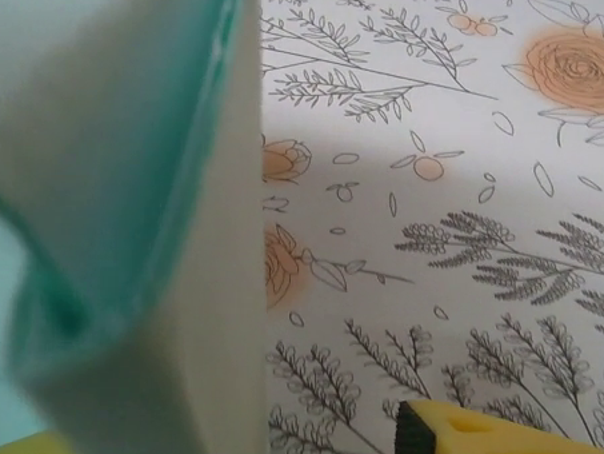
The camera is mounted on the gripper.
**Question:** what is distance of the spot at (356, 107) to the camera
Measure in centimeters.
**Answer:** 17.9

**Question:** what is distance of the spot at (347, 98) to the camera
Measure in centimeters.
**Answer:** 18.2

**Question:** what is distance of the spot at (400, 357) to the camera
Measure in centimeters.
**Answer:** 13.1

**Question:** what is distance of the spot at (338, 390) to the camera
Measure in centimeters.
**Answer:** 12.6

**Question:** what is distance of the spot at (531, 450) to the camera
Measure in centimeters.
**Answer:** 7.2

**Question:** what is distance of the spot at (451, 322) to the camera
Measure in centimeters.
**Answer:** 13.7

